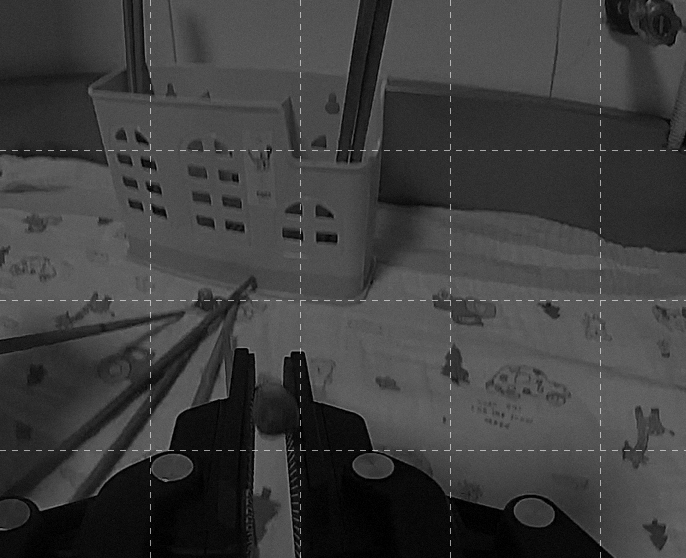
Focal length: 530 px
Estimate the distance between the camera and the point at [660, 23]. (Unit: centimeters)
27.9 cm

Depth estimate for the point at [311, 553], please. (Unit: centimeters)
7.1 cm

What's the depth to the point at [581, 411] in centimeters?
29.2 cm

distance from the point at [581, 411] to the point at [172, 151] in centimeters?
30.4 cm

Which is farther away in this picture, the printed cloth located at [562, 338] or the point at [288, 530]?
The printed cloth located at [562, 338]

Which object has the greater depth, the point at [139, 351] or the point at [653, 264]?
The point at [653, 264]

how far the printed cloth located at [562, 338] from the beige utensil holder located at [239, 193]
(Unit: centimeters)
24.0 cm

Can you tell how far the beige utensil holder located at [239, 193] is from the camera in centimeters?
32.4 cm

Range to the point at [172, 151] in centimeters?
31.4 cm

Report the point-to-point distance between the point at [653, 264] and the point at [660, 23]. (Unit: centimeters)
21.3 cm

